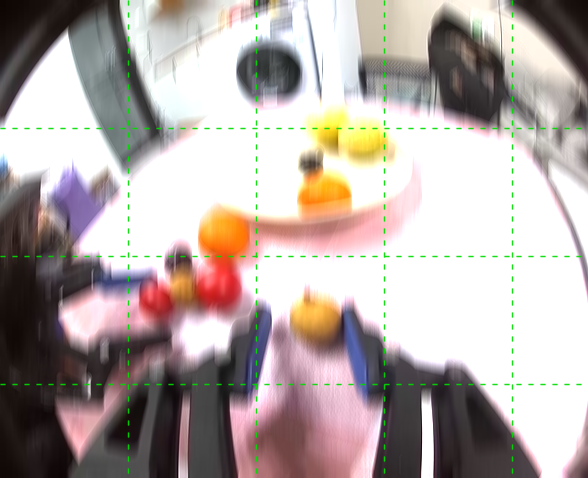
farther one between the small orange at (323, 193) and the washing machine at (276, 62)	washing machine
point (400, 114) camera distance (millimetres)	322
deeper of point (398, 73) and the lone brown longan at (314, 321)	point (398, 73)
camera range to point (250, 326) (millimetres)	97
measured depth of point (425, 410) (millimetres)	87
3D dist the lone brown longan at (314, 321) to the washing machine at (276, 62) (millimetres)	1746
